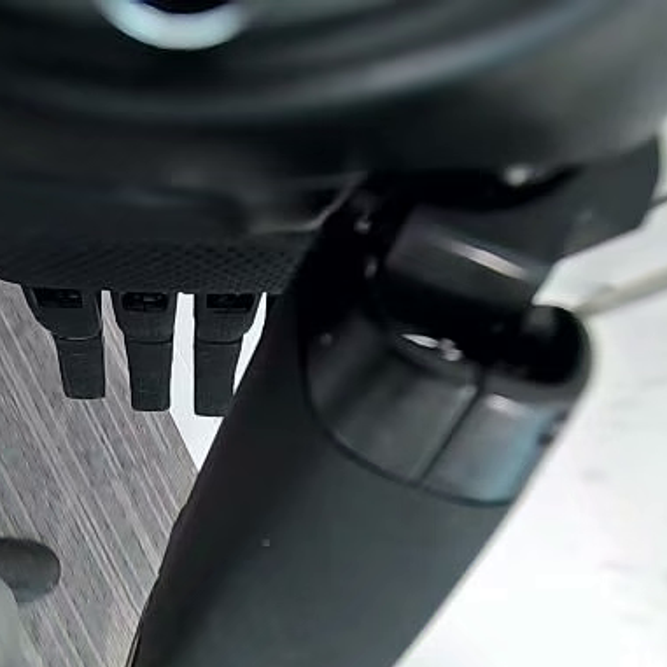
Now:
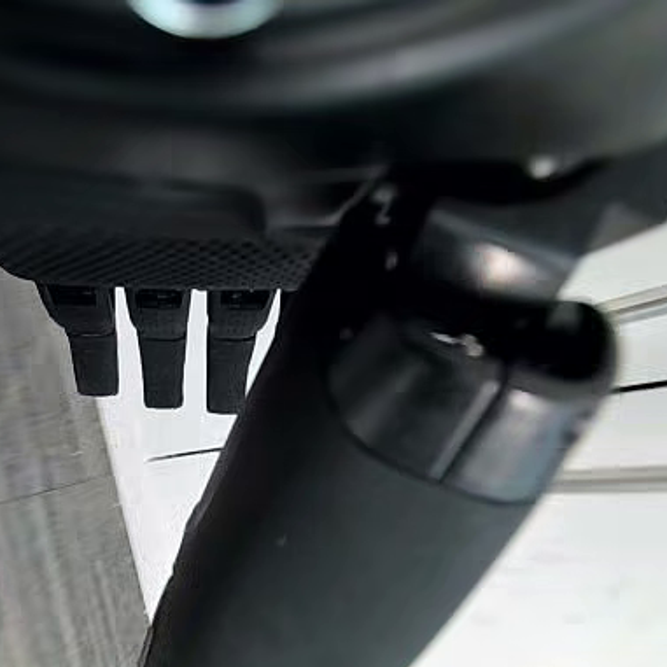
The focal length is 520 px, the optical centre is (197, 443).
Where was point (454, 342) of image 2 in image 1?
on the gripper
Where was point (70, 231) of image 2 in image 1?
on the gripper
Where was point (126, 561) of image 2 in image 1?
hidden
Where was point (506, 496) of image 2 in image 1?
on the gripper
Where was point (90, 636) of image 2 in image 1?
hidden
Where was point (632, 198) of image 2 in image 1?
on the gripper
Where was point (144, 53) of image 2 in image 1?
on the gripper
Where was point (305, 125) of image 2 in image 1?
on the gripper
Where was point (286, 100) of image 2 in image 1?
on the gripper
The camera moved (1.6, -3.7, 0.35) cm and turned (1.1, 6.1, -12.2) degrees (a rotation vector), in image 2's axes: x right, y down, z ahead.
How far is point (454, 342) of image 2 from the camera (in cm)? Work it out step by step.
Same point in image 1: it moves with the camera, so can't triangulate
Depth by eye: about 4.1 cm
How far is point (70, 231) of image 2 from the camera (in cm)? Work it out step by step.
Same point in image 1: it moves with the camera, so can't triangulate
Depth by eye: about 6.3 cm
